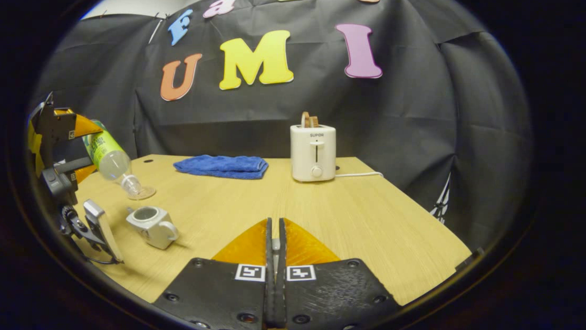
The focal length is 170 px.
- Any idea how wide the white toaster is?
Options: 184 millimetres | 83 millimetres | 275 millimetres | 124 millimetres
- 124 millimetres
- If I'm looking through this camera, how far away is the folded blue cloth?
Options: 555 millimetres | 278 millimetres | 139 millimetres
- 555 millimetres
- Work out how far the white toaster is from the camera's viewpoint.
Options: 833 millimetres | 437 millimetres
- 437 millimetres
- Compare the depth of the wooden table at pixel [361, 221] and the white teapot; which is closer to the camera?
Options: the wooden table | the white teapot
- the white teapot
